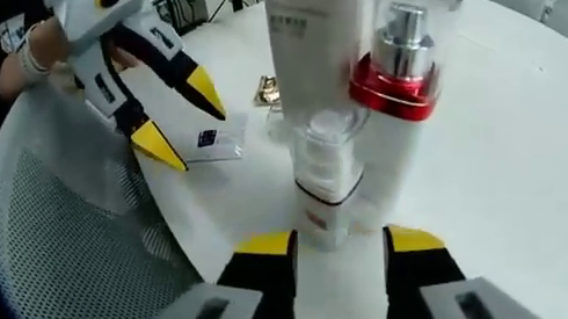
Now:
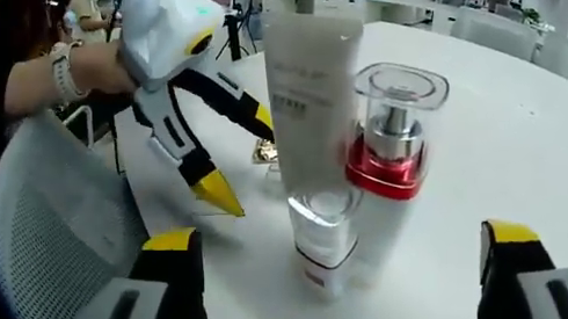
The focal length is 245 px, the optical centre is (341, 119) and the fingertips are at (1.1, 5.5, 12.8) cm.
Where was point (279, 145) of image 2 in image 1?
[279, 72]
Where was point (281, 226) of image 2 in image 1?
[281, 168]
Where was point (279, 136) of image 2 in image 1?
[279, 59]
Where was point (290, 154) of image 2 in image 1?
[290, 79]
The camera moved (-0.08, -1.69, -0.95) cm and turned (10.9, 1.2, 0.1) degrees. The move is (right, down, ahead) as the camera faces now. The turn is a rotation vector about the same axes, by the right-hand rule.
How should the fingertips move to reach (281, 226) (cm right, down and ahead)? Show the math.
Match in image 1: (281, 168)
Lens distortion: too large to triangulate
Depth ≈ 21.2 cm
Right of the camera ≈ -5.7 cm
Down from the camera ≈ 10.2 cm
Offset = (right, down, depth) - fingertips = (-5.7, 10.2, 21.2) - (1.1, 5.5, 12.8) = (-6.8, 4.7, 8.4) cm
Would closing now pinch that exact spot? no
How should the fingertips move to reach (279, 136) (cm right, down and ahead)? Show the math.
Match in image 1: (279, 59)
Lens distortion: too large to triangulate
Depth ≈ 13.5 cm
Right of the camera = (x - centre x) * depth / focal length = (279 - 341) * 13.5 / 245 = -3.4 cm
Down from the camera = (y - centre y) * depth / focal length = (136 - 119) * 13.5 / 245 = 0.9 cm
Offset = (right, down, depth) - fingertips = (-3.4, 0.9, 13.5) - (1.1, 5.5, 12.8) = (-4.5, -4.6, 0.7) cm
Would closing now pinch that exact spot? no
